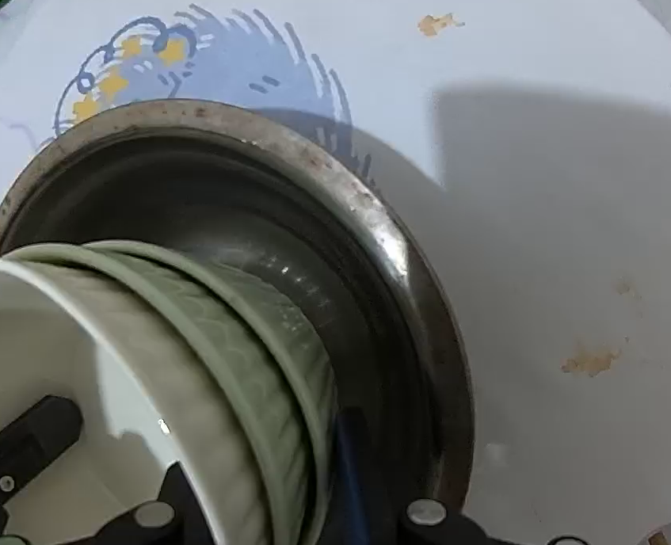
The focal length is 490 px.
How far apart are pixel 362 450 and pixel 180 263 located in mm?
57

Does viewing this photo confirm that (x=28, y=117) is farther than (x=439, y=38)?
Yes

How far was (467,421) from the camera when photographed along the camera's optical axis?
112mm

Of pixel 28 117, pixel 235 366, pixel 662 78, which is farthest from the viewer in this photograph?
pixel 28 117

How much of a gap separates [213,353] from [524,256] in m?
0.114

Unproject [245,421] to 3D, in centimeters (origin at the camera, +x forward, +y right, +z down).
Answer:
(8.4, -1.6, 2.7)

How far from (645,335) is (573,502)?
2.66 inches

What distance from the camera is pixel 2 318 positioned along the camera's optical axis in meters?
0.118

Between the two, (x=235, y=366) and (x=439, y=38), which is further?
(x=439, y=38)

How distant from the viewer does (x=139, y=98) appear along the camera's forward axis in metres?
0.191

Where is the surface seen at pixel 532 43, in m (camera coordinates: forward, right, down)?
(0.150, 0.072, -0.082)

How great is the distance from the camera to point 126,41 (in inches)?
7.52

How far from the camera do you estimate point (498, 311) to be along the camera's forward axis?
0.525 feet

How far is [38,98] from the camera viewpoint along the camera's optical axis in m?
0.208

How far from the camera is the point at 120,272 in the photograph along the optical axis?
0.086 meters

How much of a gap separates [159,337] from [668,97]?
18.0cm

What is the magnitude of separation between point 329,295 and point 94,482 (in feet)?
0.343

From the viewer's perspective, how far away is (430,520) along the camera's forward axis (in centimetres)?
7.4

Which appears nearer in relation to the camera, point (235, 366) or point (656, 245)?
point (235, 366)

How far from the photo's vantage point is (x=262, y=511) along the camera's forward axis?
8.4cm

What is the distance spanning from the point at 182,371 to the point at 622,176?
151 millimetres

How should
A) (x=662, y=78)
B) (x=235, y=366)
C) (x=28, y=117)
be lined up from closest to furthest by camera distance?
(x=235, y=366), (x=662, y=78), (x=28, y=117)

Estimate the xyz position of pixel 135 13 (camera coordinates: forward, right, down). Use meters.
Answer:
(0.189, -0.089, -0.122)
